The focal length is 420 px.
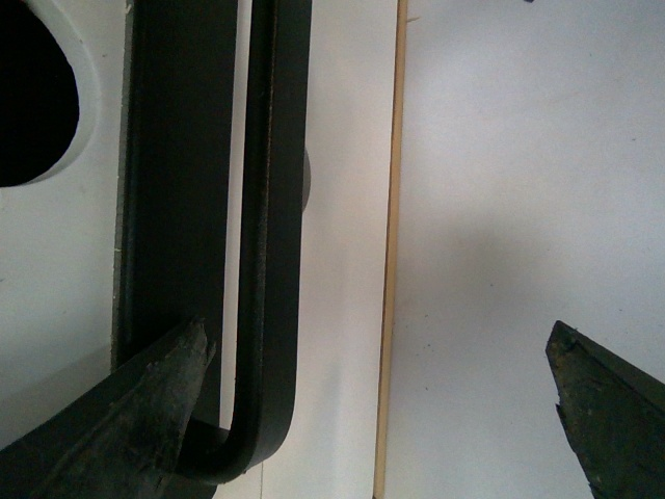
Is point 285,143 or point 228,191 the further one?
point 228,191

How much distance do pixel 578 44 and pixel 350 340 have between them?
17.7 centimetres

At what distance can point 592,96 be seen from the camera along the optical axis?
19.2 cm

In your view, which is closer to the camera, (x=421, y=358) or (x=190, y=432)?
(x=190, y=432)

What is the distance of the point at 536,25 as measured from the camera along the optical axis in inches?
8.04

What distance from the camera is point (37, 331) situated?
77 millimetres

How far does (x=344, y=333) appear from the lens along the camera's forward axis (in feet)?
0.62

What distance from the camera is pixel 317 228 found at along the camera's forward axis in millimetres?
164

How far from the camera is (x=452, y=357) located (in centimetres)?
22.2

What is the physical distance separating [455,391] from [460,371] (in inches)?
0.44

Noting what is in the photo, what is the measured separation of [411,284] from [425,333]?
0.092 feet

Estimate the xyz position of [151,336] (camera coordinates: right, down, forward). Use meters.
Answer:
(-0.039, 0.018, 0.090)

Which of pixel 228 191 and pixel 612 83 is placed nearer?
pixel 228 191

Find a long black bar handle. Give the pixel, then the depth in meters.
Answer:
(275, 208), 0.082 meters

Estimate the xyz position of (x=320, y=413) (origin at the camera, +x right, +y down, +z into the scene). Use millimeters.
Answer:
(-5, 66, 173)

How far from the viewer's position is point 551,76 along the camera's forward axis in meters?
0.20

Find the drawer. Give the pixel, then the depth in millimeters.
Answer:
(62, 261), 81 millimeters

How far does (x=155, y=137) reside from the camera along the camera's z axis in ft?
0.29

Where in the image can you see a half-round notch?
[31,94]
